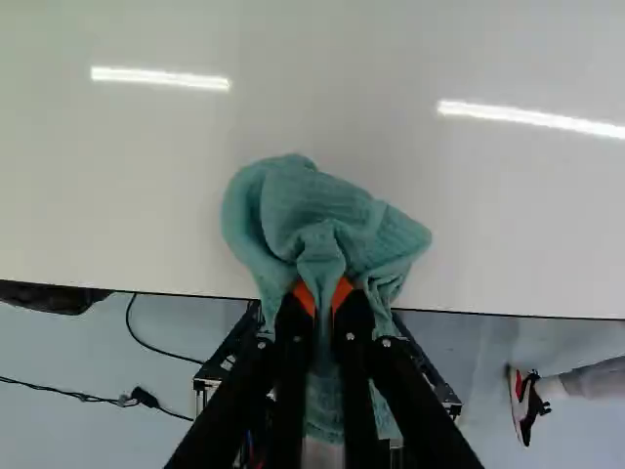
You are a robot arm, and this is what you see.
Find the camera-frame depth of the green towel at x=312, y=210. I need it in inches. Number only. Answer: 7.1
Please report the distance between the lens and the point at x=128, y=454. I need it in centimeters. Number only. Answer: 113.4
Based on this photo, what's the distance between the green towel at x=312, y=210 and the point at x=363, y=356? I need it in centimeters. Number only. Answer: 10.8
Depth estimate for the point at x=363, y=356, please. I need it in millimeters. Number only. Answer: 118
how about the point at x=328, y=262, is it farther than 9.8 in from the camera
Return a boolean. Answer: false
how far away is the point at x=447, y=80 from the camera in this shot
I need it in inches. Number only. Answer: 7.3
